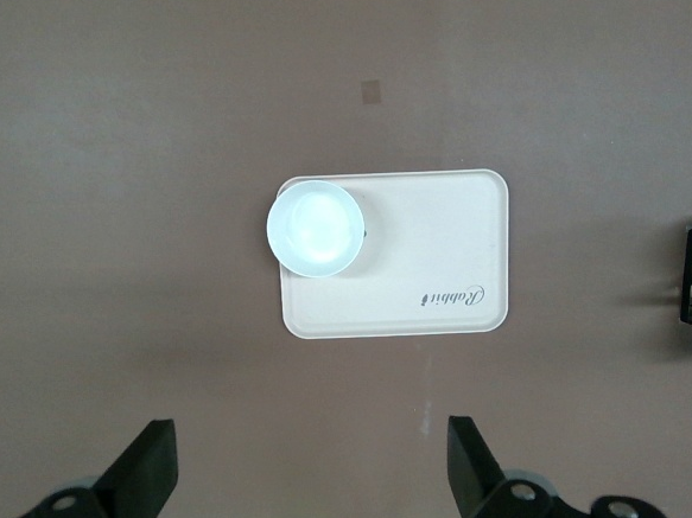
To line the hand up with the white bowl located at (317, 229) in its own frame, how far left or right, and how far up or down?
left by 0.9 in and up by 2.1 in
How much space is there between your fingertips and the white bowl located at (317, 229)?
approximately 17.4 in
